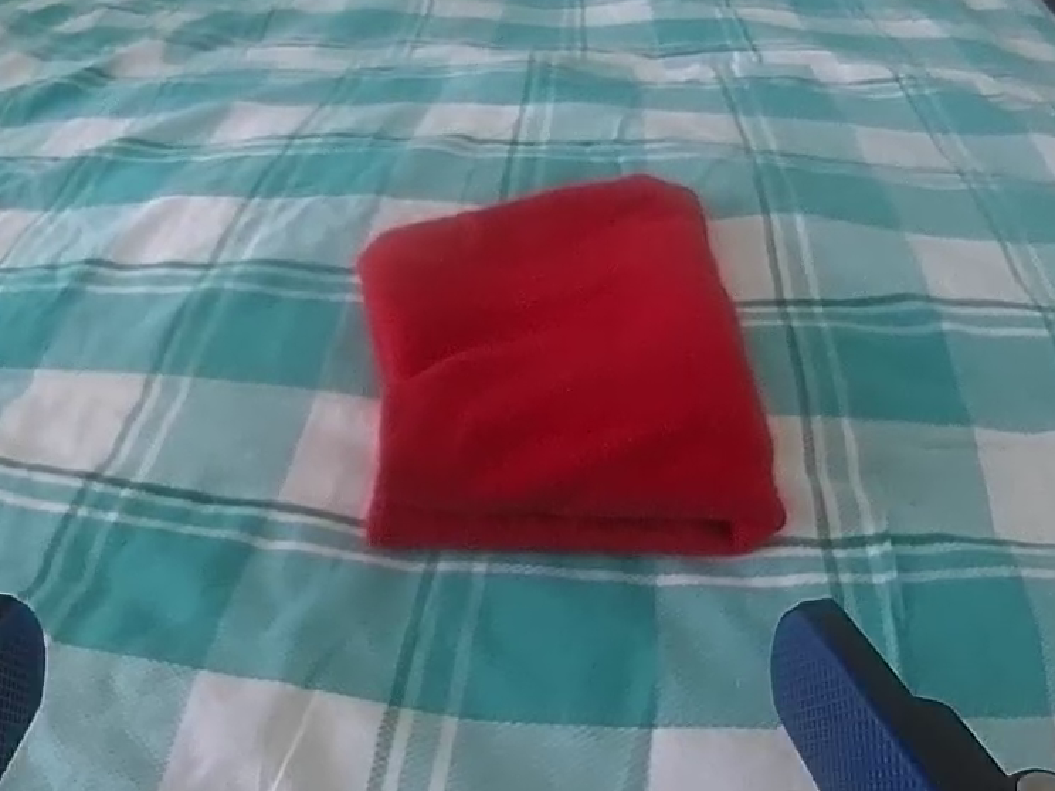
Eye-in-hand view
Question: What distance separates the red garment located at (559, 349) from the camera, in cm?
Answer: Maybe 40.5 cm.

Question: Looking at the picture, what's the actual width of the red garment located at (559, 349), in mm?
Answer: It's about 175 mm across.

